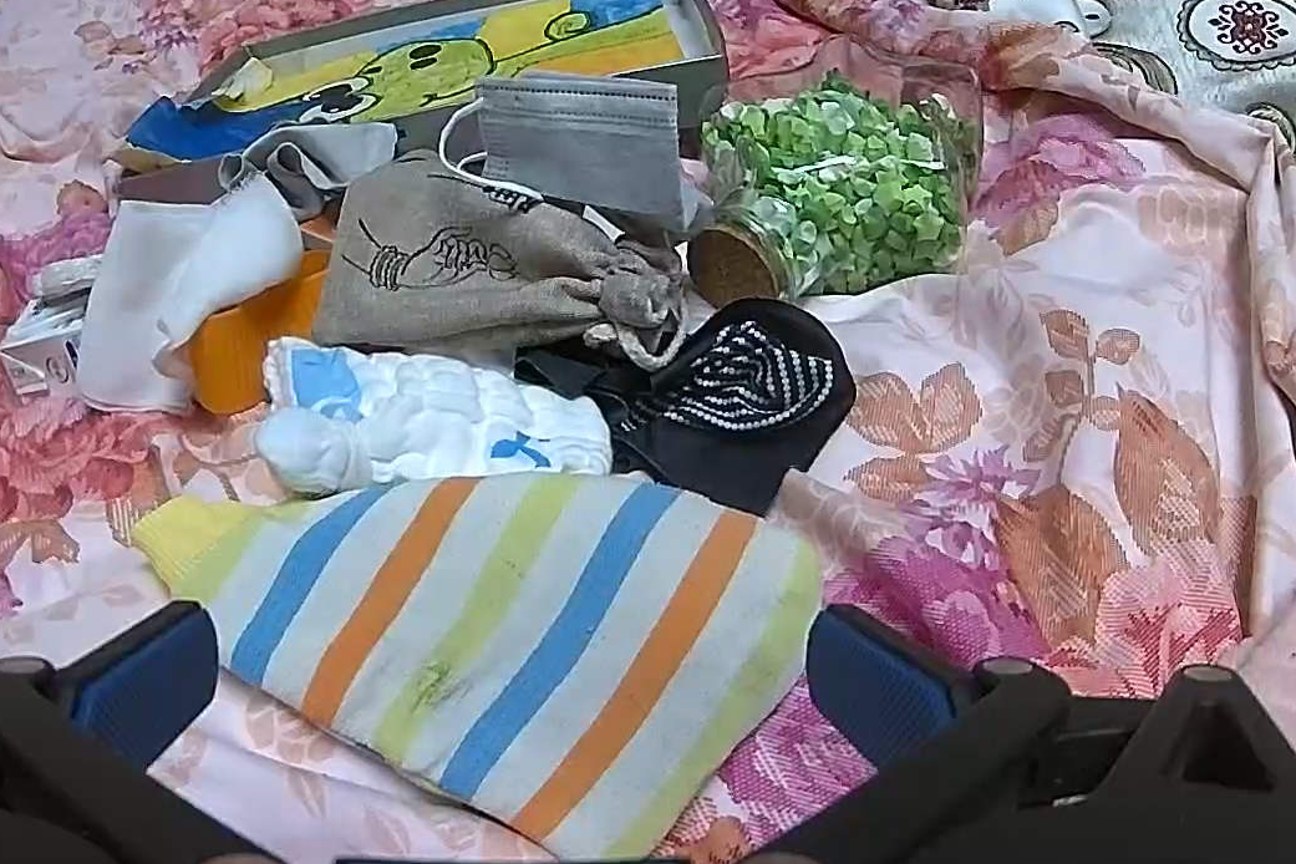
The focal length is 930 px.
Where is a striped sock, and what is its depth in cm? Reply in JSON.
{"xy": [539, 633], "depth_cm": 23.8}
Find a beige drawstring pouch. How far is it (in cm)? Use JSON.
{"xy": [489, 259], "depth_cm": 34.6}
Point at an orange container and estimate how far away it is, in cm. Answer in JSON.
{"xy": [253, 346], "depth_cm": 35.2}
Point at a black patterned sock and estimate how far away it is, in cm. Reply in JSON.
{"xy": [751, 384], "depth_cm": 32.6}
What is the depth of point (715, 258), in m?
0.369
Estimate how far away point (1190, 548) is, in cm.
22.6
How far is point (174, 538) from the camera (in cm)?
26.1
